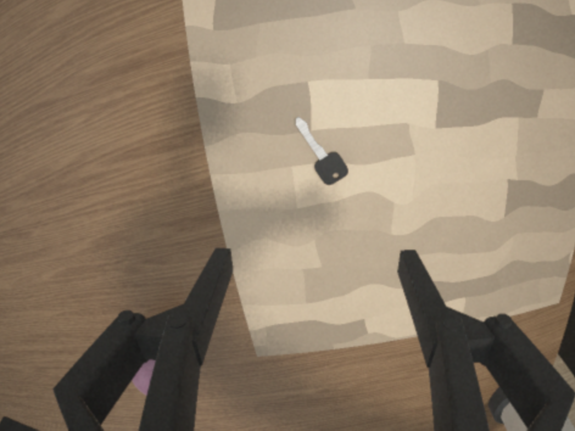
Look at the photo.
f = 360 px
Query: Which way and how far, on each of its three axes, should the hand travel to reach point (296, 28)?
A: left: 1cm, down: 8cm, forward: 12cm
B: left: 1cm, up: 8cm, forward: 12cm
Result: B
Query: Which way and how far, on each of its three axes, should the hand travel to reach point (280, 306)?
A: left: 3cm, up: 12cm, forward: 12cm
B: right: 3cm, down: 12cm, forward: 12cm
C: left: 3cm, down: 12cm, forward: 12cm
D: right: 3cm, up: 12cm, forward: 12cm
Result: C
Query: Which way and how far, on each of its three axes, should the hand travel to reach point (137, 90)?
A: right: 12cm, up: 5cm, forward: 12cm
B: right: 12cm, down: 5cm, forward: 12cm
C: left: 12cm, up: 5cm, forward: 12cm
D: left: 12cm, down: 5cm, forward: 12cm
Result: C
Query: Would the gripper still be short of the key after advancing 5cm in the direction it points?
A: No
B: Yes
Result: B
